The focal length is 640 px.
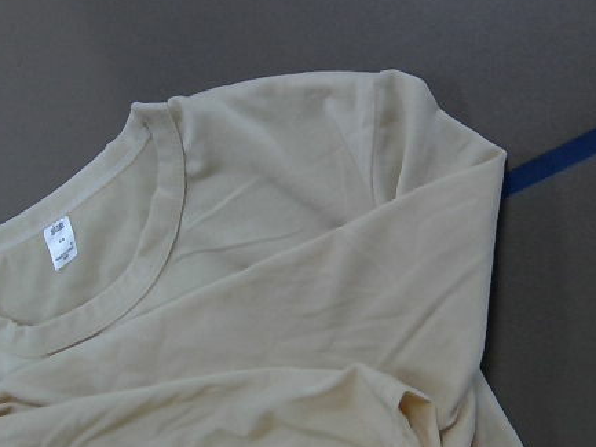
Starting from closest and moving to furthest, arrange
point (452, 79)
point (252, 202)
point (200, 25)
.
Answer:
1. point (452, 79)
2. point (252, 202)
3. point (200, 25)

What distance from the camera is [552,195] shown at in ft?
0.90

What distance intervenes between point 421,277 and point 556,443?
9.4 cm

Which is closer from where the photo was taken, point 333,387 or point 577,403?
point 577,403

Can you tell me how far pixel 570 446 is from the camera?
0.876 feet

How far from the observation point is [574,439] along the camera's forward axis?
26.7 cm

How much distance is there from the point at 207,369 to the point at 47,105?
0.18 m

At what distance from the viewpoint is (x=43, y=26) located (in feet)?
1.23

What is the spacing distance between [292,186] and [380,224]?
47mm

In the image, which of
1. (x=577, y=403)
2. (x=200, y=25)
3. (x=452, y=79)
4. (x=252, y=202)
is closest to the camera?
(x=577, y=403)

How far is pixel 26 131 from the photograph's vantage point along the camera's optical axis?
379 mm

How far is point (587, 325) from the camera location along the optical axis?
0.27 meters

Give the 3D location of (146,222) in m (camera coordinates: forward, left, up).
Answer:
(0.339, 0.079, 0.001)

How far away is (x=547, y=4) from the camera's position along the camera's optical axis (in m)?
0.28

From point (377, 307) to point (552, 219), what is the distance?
0.290ft

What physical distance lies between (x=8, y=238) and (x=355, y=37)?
22.9cm

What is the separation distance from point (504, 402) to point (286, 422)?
4.22 inches

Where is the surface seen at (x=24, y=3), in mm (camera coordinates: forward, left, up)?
(380, 156, 126)

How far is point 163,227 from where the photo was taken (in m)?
0.34

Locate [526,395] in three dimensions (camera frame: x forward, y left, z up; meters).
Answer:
(0.275, -0.102, -0.077)

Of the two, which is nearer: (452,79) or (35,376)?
(452,79)

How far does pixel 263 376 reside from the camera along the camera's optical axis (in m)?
0.32
